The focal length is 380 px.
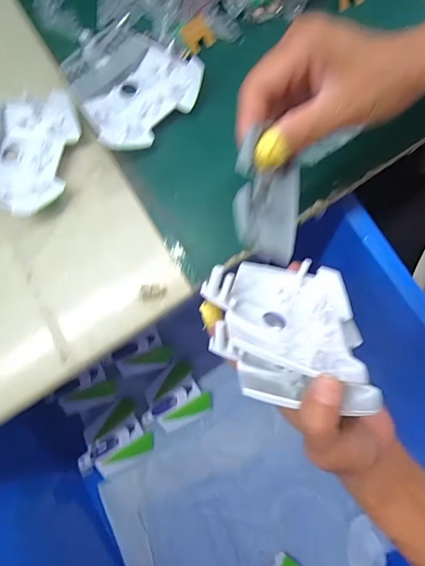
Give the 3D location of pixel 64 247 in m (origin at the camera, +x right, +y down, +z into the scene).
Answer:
(-0.119, -0.031, 0.310)

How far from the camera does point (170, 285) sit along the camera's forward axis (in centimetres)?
31.0

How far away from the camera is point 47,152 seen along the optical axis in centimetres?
31.0

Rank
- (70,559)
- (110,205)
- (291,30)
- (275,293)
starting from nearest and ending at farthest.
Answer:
(291,30) → (275,293) → (110,205) → (70,559)

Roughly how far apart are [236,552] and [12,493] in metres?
0.343

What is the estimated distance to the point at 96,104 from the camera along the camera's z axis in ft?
1.033

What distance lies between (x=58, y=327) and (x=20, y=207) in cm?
9.8

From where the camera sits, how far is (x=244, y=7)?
0.320m

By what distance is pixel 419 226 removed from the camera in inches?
19.54

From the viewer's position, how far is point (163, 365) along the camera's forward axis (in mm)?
668

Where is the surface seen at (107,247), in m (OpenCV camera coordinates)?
(-0.086, -0.031, 0.313)

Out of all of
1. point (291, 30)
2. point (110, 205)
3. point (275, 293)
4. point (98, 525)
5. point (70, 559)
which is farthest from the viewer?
point (98, 525)

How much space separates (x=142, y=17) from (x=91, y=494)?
66.9 cm

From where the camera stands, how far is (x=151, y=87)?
0.318 meters

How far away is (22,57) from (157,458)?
0.582m

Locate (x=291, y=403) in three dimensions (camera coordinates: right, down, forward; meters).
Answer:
(0.047, 0.069, 0.240)

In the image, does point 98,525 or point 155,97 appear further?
point 98,525

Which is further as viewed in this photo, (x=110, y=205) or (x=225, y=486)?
(x=225, y=486)

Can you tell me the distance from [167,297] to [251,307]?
7.1cm

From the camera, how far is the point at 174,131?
0.315m

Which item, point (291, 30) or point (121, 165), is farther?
point (121, 165)

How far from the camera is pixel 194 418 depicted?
26.05 inches

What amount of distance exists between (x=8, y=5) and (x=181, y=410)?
576mm
